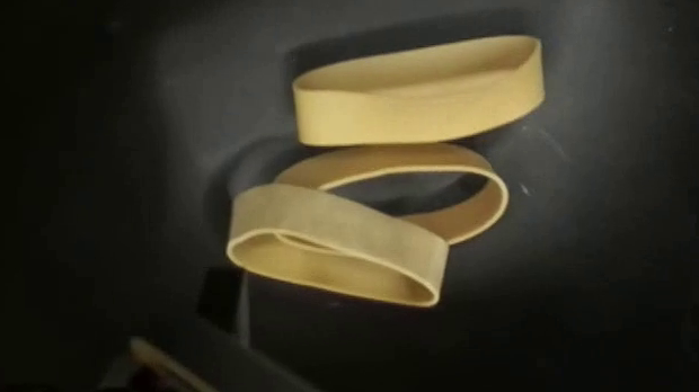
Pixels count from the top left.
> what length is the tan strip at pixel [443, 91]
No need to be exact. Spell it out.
five centimetres
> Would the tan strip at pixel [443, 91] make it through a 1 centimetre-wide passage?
no
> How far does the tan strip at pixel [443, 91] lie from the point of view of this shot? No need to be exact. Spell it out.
eighteen centimetres
